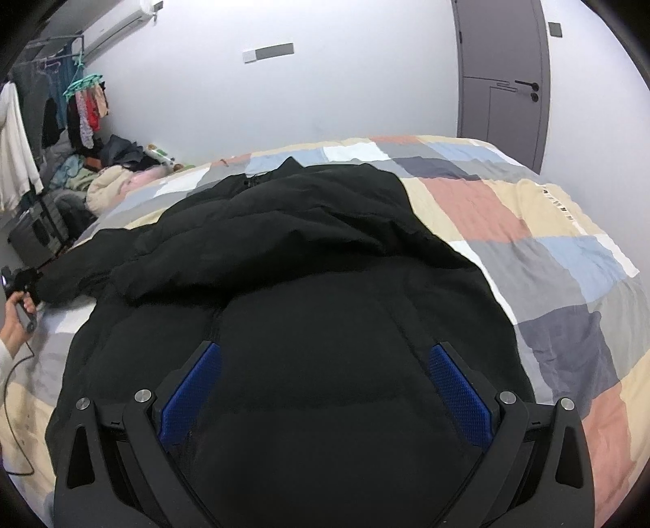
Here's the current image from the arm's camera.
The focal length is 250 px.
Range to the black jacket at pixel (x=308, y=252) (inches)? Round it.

about 11 inches

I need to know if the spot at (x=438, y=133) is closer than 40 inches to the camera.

no

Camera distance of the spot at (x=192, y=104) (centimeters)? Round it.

about 135 centimeters

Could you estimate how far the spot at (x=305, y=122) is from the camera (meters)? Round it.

about 1.56 meters

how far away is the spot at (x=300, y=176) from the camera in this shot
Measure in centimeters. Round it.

about 33 centimeters

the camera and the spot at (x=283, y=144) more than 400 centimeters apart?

no

